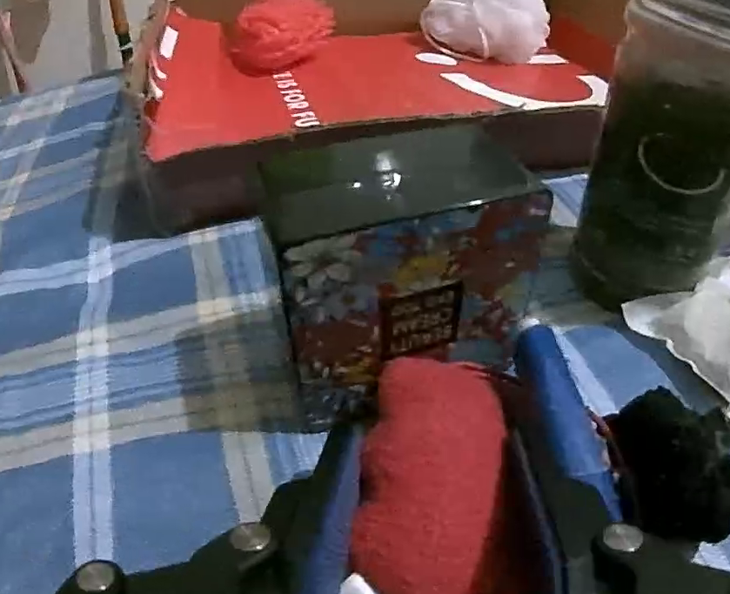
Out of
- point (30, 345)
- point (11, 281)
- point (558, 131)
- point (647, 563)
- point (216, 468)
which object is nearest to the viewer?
point (647, 563)

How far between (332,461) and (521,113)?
0.172 meters

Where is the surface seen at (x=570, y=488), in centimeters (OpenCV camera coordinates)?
(3.7, 3.5, 8.8)

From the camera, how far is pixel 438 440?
112 millimetres

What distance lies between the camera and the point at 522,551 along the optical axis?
0.097 metres

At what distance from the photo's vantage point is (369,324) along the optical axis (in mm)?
128

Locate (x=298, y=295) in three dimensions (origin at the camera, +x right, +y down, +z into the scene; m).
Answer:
(-0.014, 0.000, 0.114)

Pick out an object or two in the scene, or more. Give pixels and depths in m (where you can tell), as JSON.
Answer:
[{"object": "red yarn ball", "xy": [282, 35], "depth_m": 0.333}, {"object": "patterned box", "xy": [408, 257], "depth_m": 0.119}, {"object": "dark jar", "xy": [686, 144], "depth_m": 0.135}, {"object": "red cardboard box", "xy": [373, 83], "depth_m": 0.334}, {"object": "red plush", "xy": [434, 509], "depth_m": 0.101}, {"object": "pink mesh puff", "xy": [486, 17]}]

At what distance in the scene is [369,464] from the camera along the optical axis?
0.111 metres

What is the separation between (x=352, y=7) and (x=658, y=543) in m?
0.446

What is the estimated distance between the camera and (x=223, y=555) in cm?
7.6

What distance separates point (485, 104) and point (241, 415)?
244 millimetres

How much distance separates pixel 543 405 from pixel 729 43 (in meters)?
0.113

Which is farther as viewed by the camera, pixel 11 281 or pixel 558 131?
pixel 558 131

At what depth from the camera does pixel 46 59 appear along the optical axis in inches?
41.70

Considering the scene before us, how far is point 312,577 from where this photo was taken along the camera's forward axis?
0.073 meters

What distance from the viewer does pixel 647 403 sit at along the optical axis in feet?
0.397

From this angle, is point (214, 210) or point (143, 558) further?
point (214, 210)
